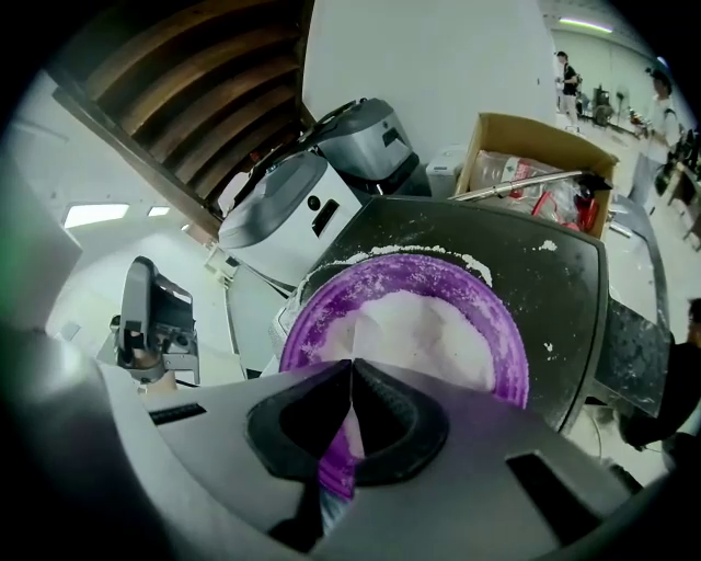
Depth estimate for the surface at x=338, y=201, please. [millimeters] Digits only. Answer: 623
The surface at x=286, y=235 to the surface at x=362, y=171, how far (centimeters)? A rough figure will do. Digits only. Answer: 65
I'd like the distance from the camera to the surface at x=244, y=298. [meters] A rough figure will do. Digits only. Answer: 2.67
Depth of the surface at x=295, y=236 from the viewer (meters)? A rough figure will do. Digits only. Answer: 0.53
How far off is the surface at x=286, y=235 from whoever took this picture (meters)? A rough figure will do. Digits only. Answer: 0.51
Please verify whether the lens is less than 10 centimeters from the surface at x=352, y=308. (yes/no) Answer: no
